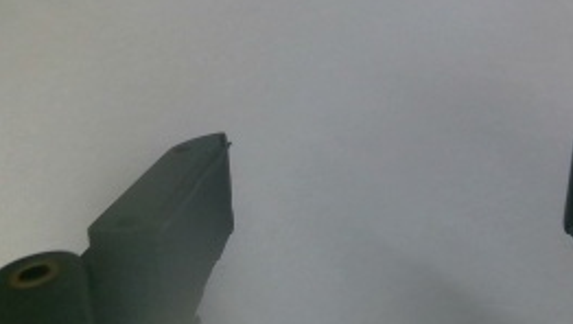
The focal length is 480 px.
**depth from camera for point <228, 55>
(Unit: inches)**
8.3 inches

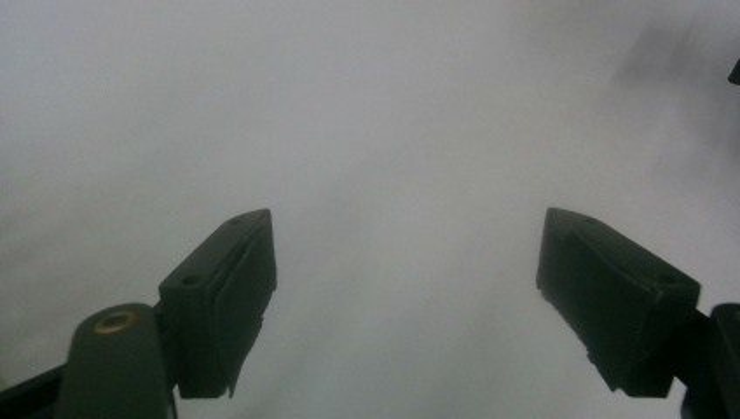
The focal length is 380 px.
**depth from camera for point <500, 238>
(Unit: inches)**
7.6 inches

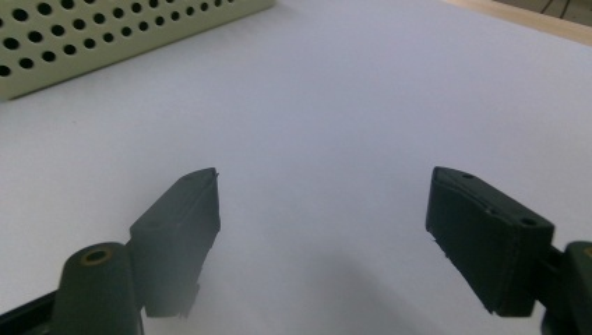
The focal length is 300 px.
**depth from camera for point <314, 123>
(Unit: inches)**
8.1 inches

